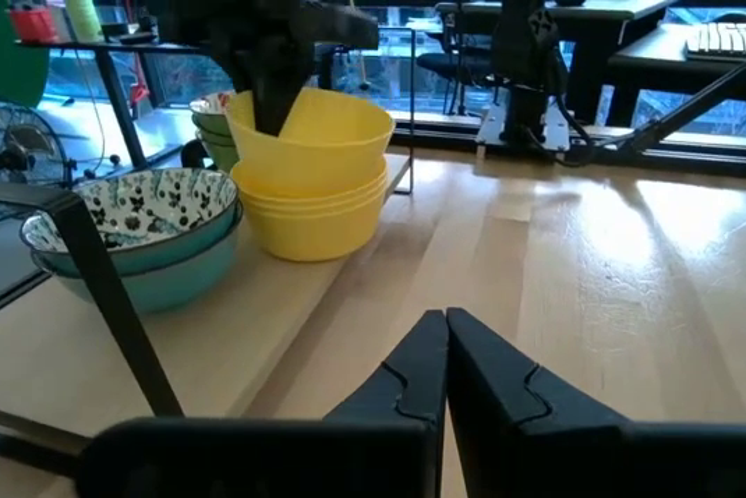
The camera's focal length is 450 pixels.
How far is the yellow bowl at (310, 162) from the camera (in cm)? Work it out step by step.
True size ≈ 10.2 cm
Edge pixels: (234, 142), (388, 142)
Size in the image = 388 − 234 = 154 px
Distance from the camera = focal length × true size / size in the image = 450 × 10.2 / 154 = 29.8 cm
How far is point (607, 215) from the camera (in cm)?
49.9
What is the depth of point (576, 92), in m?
0.997
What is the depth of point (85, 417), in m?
0.225
